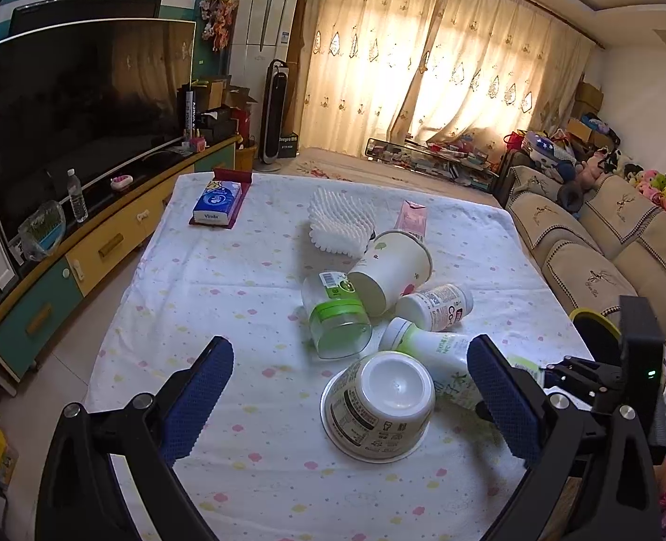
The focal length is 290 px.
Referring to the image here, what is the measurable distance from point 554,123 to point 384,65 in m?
1.836

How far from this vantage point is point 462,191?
2224 mm

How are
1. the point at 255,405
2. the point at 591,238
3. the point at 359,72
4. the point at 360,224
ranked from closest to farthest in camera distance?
the point at 255,405, the point at 360,224, the point at 591,238, the point at 359,72

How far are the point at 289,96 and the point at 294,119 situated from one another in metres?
0.256

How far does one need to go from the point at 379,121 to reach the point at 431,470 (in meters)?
2.867

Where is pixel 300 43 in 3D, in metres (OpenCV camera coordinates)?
(-0.345, -2.167, 2.133)

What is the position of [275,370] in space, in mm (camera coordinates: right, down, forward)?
(-50, 86, 237)

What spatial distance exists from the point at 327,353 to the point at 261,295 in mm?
101

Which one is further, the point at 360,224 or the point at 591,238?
the point at 591,238

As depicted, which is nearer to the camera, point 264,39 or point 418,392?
point 418,392

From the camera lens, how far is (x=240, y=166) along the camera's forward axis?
6.949ft

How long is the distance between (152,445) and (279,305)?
0.804 ft

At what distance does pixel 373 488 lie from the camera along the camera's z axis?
6.61 inches

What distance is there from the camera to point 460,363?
204 mm

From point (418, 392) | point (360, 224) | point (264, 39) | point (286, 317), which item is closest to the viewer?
point (418, 392)

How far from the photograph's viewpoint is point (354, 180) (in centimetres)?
200.8

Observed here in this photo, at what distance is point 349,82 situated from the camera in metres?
2.342

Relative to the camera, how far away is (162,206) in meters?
1.333

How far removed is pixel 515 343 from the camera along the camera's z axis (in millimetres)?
293

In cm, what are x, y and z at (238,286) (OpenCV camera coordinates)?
(-10.3, 1.8, 30.5)

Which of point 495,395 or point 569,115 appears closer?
point 495,395

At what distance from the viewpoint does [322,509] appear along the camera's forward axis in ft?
0.496

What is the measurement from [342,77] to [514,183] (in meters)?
1.848
